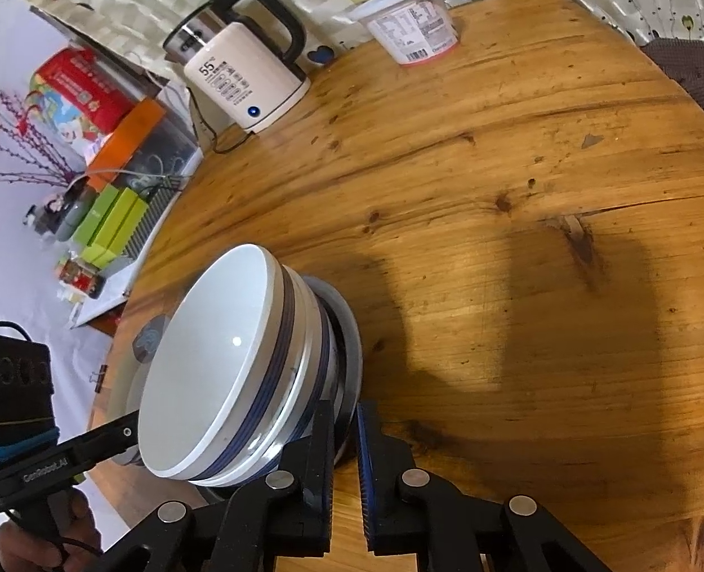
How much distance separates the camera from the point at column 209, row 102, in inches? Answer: 25 inches, roughly.
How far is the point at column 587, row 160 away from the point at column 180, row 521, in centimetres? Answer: Looks like 24 centimetres.
